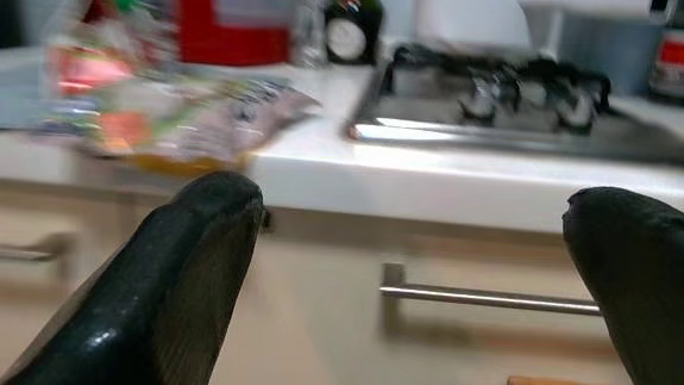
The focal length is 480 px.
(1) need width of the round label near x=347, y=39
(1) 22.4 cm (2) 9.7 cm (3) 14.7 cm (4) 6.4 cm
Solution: 4
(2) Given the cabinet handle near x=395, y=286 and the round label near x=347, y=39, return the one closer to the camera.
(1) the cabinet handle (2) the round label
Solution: 1
